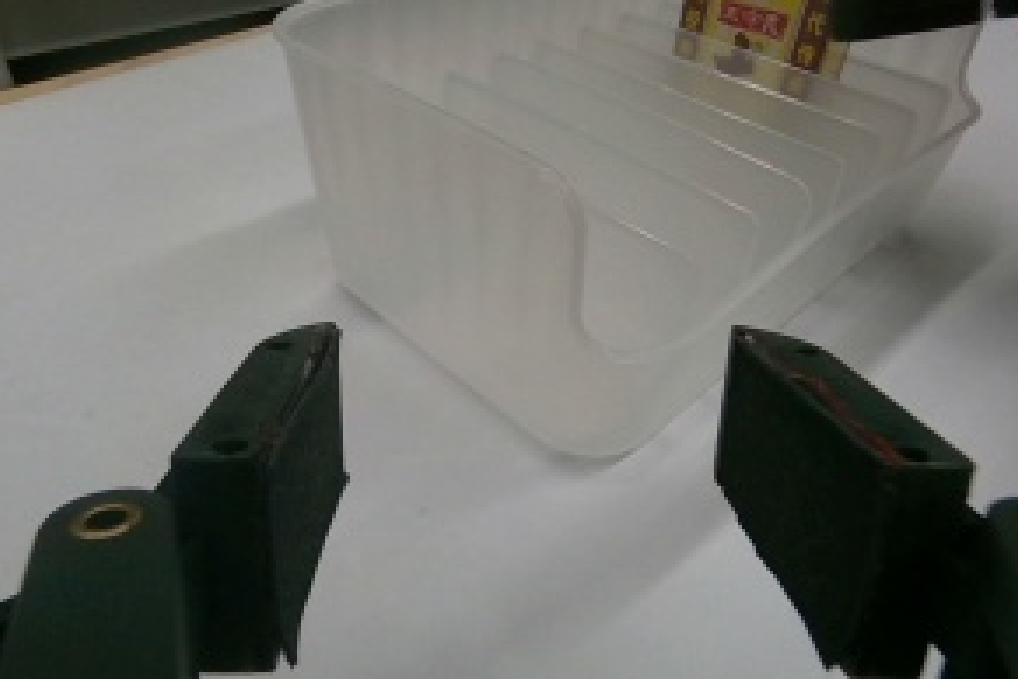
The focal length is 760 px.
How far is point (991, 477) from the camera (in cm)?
21.4
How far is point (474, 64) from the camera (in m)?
0.268
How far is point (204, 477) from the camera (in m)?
0.070
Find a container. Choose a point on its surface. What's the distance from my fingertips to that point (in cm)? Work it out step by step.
Where the fingertips would meet: pixel (527, 383), depth ≈ 11.2 cm
Container: pixel (697, 229), depth ≈ 21.0 cm
Ahead = object depth − fingertip depth = 21.0 − 11.2 = 9.8 cm
Right of the fingertips ≈ 5.7 cm
Down from the fingertips ≈ -3.7 cm
Straight-line distance = √(ahead² + right² + down²) = √(9.8² + 5.7² + (-3.7)²) = 11.9 cm
